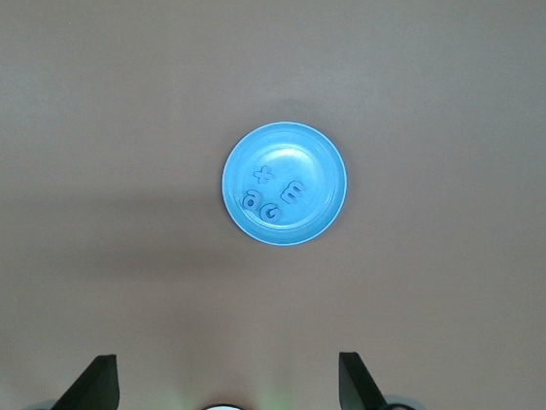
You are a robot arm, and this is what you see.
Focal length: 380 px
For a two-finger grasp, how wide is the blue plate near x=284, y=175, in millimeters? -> 196mm
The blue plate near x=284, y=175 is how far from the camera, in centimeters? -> 61.0cm
